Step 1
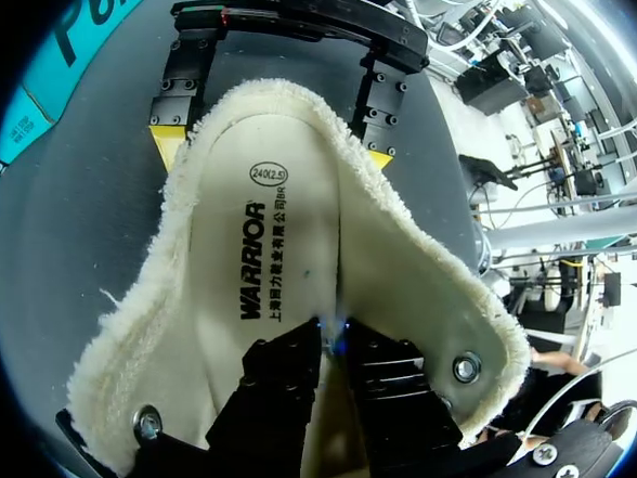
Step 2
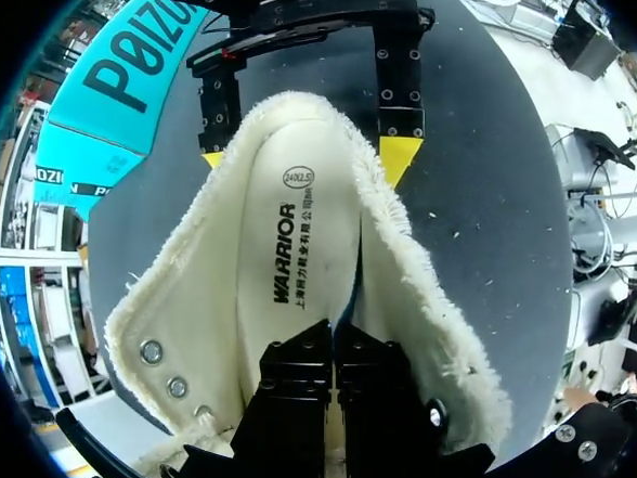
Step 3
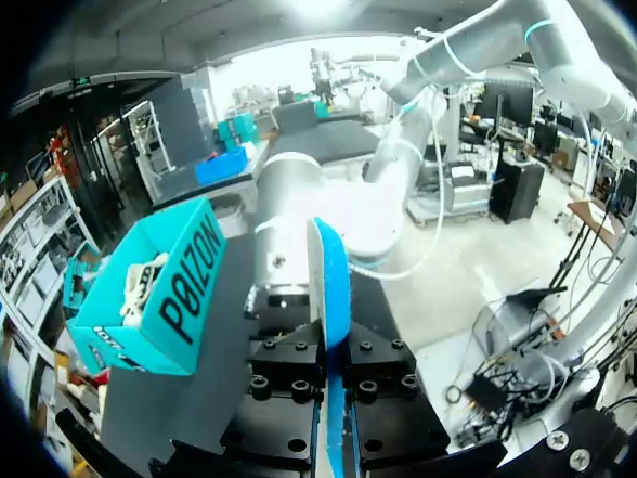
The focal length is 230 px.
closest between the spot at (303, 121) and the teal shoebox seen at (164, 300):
the teal shoebox seen at (164, 300)
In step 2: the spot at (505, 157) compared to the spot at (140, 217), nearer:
the spot at (505, 157)
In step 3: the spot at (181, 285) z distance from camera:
37.2 cm
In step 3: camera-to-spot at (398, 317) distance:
112.6 cm
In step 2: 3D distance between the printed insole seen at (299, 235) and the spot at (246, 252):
2.9 cm
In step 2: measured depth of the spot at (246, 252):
11.0 cm
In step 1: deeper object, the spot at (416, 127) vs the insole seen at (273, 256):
the spot at (416, 127)
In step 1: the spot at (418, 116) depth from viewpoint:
17.7 cm
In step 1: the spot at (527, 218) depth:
126.0 cm
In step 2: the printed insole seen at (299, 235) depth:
10.5 cm
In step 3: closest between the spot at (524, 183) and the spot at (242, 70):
the spot at (524, 183)
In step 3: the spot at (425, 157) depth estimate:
198.8 cm
